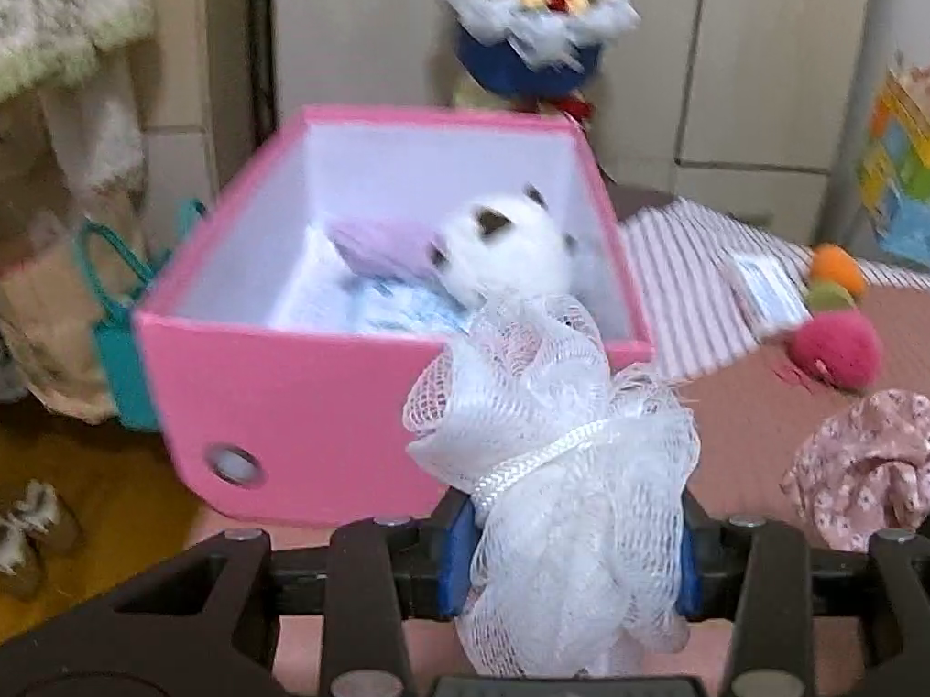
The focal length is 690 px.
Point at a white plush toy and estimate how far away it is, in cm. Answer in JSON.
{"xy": [501, 246], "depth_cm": 38.0}
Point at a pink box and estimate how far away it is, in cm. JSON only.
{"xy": [282, 420], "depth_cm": 25.6}
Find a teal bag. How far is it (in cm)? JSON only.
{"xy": [120, 358], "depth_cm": 86.7}
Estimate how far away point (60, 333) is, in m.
0.888
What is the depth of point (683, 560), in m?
0.115
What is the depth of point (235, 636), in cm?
6.8
